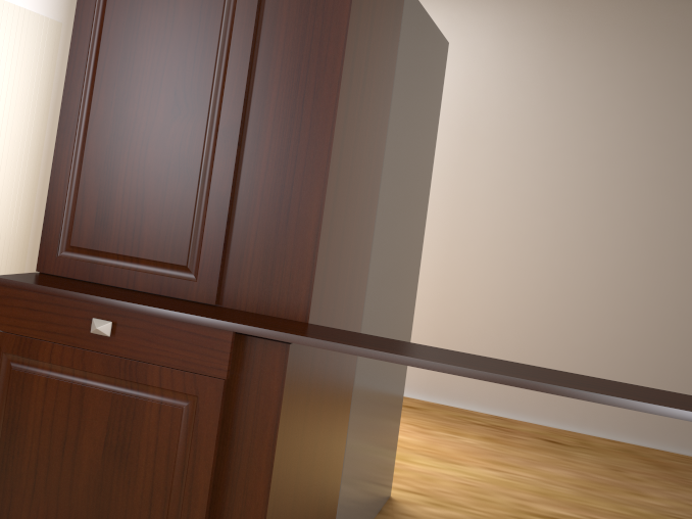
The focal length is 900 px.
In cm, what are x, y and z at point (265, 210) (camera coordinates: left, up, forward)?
(19, 11, 214)

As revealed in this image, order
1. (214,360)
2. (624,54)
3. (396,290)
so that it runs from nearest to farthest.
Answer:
(214,360), (396,290), (624,54)

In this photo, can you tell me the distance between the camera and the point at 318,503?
2483mm

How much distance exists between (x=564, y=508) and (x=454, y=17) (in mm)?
2863

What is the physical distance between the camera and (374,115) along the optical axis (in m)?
2.45

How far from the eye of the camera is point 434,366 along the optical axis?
1857 mm

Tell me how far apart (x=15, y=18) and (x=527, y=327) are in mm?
3446

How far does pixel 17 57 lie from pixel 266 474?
391cm

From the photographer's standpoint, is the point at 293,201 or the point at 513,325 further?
the point at 513,325

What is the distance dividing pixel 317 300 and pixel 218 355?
1.00ft

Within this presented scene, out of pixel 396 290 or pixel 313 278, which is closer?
pixel 313 278

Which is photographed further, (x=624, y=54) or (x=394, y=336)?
(x=624, y=54)

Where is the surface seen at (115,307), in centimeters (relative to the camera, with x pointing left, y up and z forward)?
(52, -11, 203)

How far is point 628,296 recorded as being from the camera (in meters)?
5.17

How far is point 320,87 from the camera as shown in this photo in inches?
82.7

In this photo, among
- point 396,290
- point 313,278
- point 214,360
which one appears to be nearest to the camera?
point 214,360

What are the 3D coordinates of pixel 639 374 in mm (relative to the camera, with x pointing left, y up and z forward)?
(-1593, -611, 5175)

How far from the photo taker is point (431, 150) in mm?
3435

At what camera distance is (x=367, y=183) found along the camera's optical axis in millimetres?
2498

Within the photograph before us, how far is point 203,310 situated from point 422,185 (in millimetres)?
1458

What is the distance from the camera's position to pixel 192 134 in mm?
2160

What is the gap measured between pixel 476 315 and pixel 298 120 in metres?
3.44

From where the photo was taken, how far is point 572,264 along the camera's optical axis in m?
5.24
